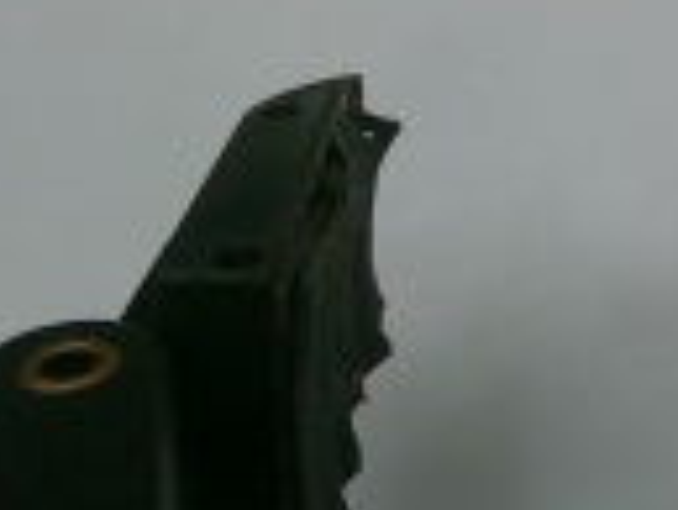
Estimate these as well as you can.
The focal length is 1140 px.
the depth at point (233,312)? 7.6 centimeters
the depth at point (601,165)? 17.2 centimeters
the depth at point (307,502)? 8.1 centimeters
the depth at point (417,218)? 17.1 centimeters
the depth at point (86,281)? 17.1 centimeters
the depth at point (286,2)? 19.7 centimeters
